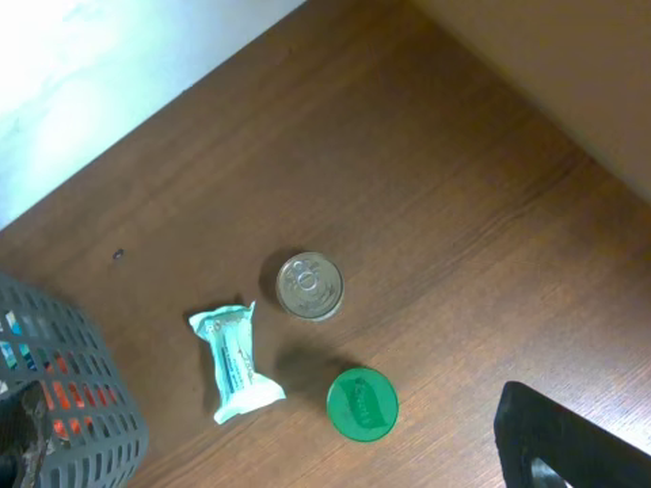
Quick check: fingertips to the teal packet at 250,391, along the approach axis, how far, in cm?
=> about 27.9 cm
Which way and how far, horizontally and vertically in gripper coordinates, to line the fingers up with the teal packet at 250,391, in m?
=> left by 0.028 m, down by 0.258 m
